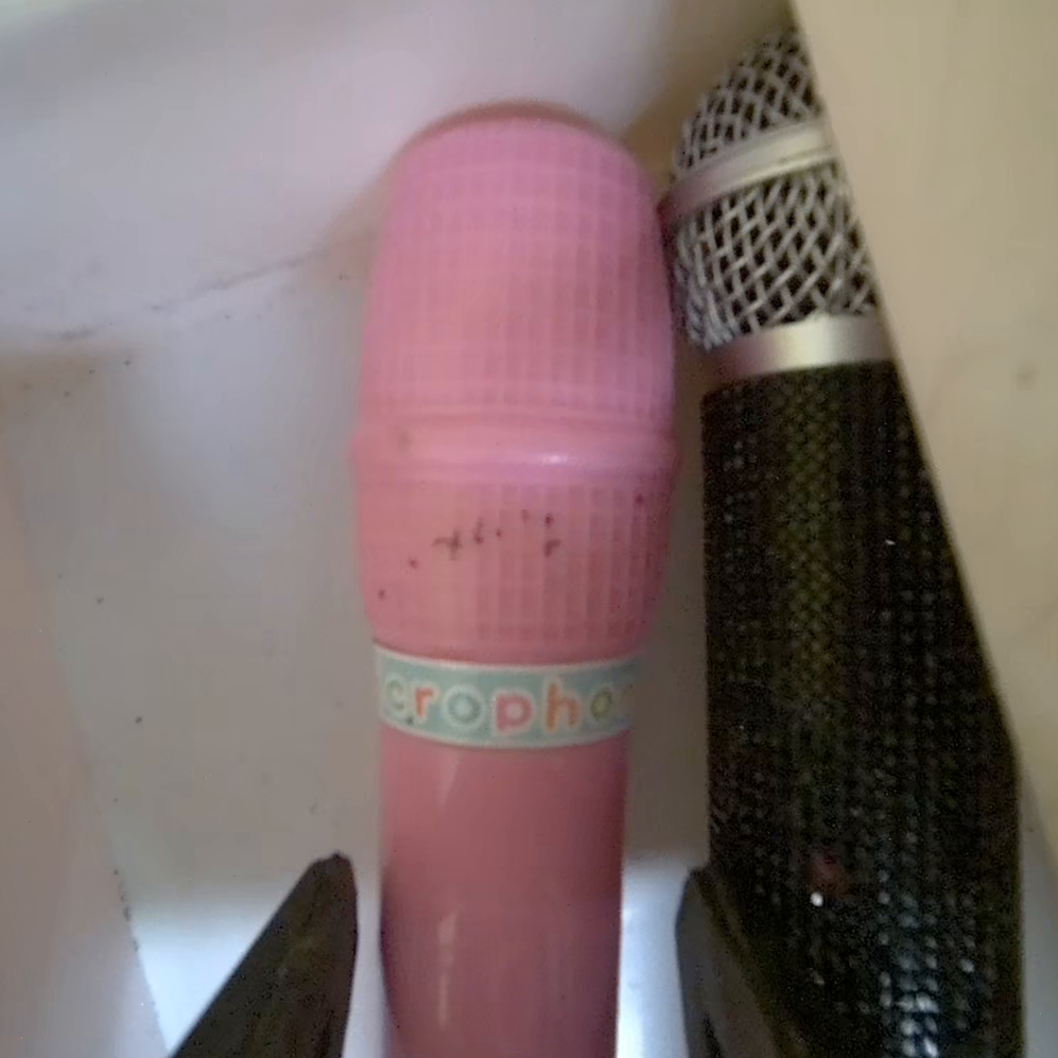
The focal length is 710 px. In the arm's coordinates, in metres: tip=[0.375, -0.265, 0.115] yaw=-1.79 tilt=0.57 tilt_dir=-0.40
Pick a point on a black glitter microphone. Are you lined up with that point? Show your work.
Black glitter microphone: pixel (850, 931)
Where the gripper would land: (506, 901)
Gap right in the picture ≈ 0.036 m
Gap up in the picture ≈ 0.004 m
Picture right, in the arm's axes = (cos(yaw), sin(yaw)) = (cos(-1.79), sin(-1.79)) = (-0.217, -0.976)
Picture up, in the arm's axes = (-sin(yaw), cos(yaw)) = (0.976, -0.217)
Move = gap right · picture right + gap up · picture up = 0.036 · (-0.217, -0.976) + 0.004 · (0.976, -0.217) = (-0.004, -0.036) m
New position = tip + move = (0.375, -0.265) + (-0.004, -0.036) = (0.371, -0.301) m
Length of the move = √((-0.004)² + (-0.036)²) = 0.036 m
Lined up (within 0.02 m)? 0.036 ≥ 0.02, so no
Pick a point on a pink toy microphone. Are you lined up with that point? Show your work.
Pink toy microphone: pixel (510, 449)
Where the gripper would land: (506, 901)
Gap right in the picture ≈ -0.002 m
Gap up in the picture ≈ 0.054 m
Picture right, in the arm's axes = (cos(yaw), sin(yaw)) = (cos(-1.79), sin(-1.79)) = (-0.217, -0.976)
Picture up, in the arm's axes = (-sin(yaw), cos(yaw)) = (0.976, -0.217)
Move = gap right · picture right + gap up · picture up = -0.002 · (-0.217, -0.976) + 0.054 · (0.976, -0.217) = (0.053, -0.010) m
New position = tip + move = (0.375, -0.265) + (0.053, -0.010) = (0.428, -0.275) m
Length of the move = √(0.053² + (-0.010)²) = 0.054 m
Lined up (within 0.02 m)? 0.054 ≥ 0.02, so no
